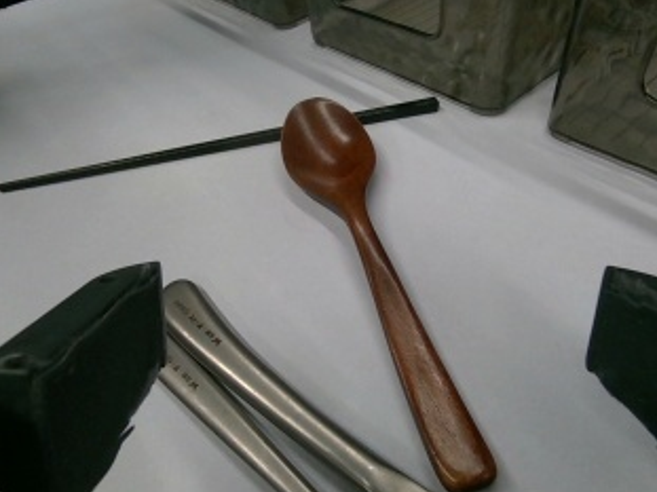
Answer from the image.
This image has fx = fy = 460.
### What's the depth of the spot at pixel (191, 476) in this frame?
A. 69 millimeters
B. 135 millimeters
B

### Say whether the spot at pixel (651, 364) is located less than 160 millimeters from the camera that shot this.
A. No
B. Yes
B

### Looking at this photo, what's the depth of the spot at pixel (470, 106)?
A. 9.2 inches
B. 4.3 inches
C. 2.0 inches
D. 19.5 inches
A

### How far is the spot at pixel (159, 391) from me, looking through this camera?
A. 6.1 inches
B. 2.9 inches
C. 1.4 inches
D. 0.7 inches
A

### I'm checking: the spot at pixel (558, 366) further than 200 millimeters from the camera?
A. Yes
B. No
B

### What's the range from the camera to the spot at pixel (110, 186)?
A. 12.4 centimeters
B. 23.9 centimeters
B

